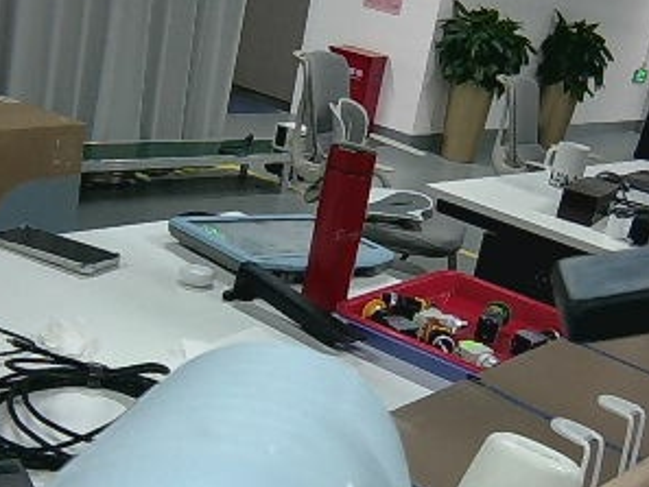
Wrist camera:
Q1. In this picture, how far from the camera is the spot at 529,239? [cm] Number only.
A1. 212

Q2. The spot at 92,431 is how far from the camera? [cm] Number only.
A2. 91

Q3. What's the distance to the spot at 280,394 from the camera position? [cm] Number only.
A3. 17

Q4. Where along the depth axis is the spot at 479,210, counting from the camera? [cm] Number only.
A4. 216

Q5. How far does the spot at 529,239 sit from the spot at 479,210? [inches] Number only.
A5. 5

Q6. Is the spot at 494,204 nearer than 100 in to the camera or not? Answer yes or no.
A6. Yes

